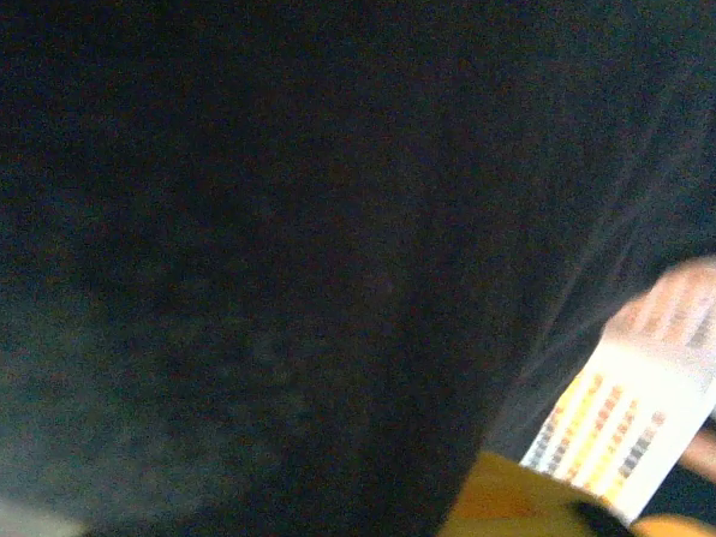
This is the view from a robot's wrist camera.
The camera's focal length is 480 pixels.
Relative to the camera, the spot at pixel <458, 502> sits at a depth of 6.6cm.
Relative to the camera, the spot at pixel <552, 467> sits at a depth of 37.6cm.
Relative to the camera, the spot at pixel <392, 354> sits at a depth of 7.8cm.
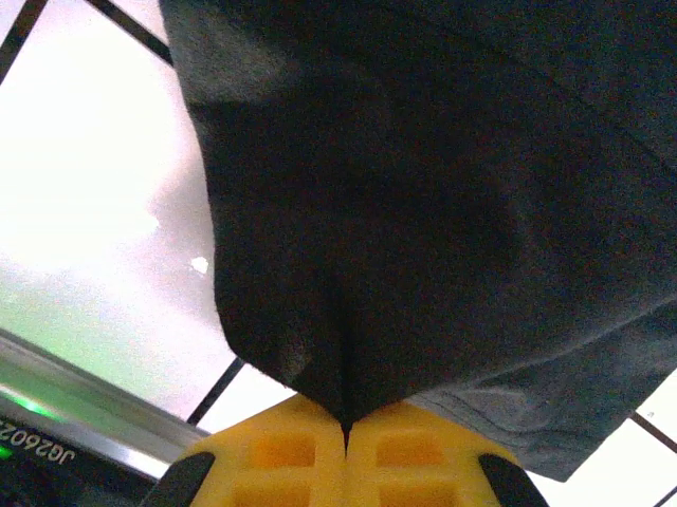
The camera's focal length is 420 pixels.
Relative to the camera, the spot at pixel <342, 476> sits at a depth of 5.8cm.
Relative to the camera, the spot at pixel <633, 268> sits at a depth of 13.2cm.
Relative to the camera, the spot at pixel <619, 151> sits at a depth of 12.6cm.
